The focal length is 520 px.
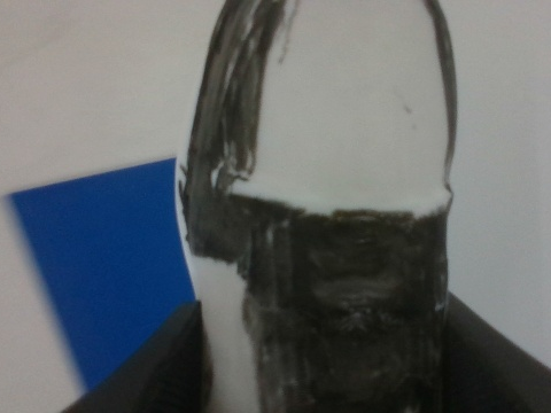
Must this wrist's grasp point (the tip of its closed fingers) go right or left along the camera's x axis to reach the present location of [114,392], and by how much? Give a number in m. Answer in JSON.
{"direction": "left", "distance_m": 0.036}

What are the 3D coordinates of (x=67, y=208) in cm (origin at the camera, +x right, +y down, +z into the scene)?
(-9.8, 0.1, 25.4)

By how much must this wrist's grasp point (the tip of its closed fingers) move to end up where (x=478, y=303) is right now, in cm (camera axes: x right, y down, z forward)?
(12.6, 3.7, 22.8)

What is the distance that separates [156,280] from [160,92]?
0.313 ft

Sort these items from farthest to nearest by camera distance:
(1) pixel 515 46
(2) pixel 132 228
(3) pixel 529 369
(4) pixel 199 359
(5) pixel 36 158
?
(1) pixel 515 46 > (2) pixel 132 228 > (5) pixel 36 158 > (4) pixel 199 359 > (3) pixel 529 369

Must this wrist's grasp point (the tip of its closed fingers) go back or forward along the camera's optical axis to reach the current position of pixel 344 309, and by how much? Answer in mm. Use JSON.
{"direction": "back", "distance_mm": 31}

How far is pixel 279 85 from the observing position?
0.087 metres

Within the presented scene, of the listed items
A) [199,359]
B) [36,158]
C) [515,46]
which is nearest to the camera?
[199,359]

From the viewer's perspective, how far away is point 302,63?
0.087 meters

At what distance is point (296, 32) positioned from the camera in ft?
0.283

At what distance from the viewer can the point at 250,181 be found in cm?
8.9

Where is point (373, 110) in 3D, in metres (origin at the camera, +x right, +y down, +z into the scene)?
(0.017, -0.016, 0.088)

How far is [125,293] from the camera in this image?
271 mm

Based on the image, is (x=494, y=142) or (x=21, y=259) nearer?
(x=21, y=259)

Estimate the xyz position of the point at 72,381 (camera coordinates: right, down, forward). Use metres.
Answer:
(-0.104, 0.090, 0.275)

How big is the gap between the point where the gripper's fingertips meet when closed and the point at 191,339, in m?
0.033

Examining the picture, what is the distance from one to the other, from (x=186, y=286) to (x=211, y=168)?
0.642ft

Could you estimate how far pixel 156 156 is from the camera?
25.9cm

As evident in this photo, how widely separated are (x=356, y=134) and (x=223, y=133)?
0.076 ft

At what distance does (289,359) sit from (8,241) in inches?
8.10

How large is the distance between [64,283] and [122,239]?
0.034 metres

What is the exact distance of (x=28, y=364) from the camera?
10.48 inches

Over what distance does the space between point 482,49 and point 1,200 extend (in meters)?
0.268

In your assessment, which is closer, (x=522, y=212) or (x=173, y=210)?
(x=173, y=210)

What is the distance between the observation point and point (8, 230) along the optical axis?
0.249 meters

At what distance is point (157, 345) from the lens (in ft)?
0.315

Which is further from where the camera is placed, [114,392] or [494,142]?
[494,142]
